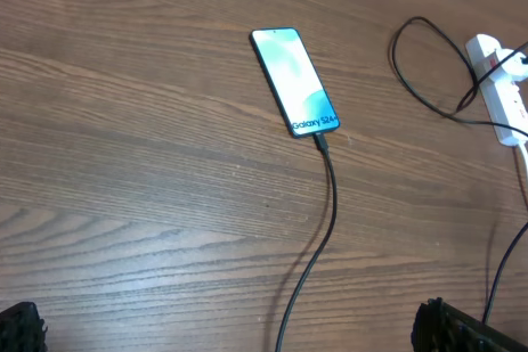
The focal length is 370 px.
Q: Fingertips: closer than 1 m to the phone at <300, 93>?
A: Yes.
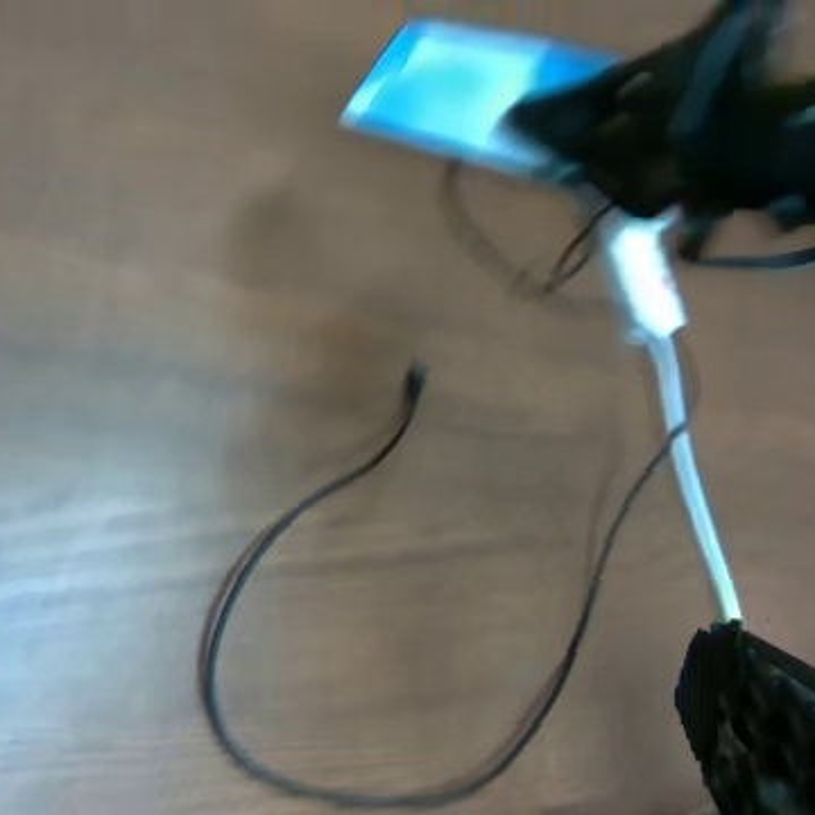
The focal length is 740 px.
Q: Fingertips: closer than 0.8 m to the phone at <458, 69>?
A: Yes.
